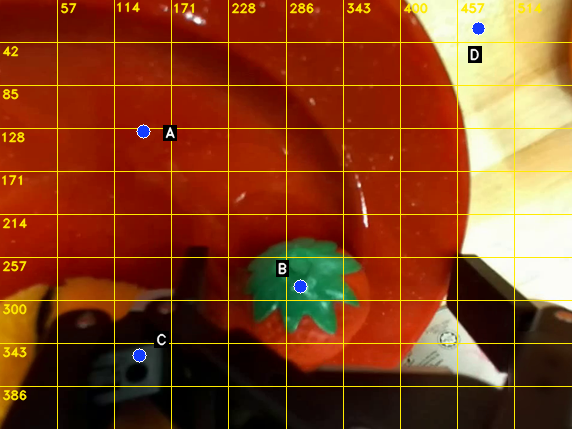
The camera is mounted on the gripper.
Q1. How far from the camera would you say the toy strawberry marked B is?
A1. Roughly 0.145m

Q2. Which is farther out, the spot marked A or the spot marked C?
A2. The spot marked A

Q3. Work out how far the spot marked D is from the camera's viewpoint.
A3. Roughly 0.139m

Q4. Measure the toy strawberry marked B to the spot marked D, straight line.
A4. Roughly 0.097m

